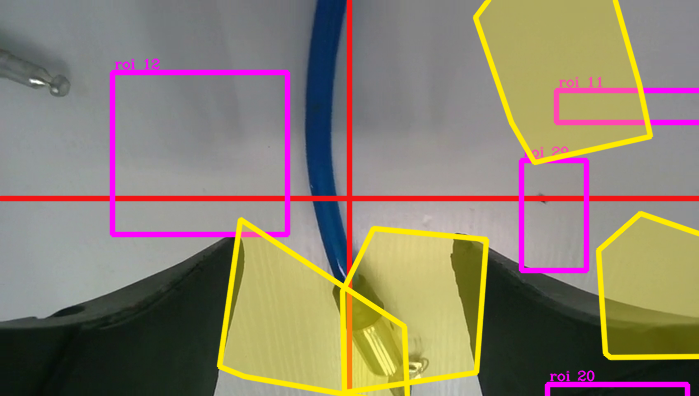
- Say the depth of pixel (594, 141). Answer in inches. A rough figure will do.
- I'd estimate 7 inches.
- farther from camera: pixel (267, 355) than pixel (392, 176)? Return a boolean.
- true
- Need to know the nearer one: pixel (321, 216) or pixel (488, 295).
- It looks like pixel (488, 295) is nearer.
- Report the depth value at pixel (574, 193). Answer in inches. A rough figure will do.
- Its depth is about 7 inches.
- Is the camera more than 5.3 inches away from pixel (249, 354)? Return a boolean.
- true
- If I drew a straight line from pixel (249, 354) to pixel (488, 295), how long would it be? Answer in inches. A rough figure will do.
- It comes to 7 inches.
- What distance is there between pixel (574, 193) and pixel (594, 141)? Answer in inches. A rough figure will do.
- Somewhere around 1 inch.
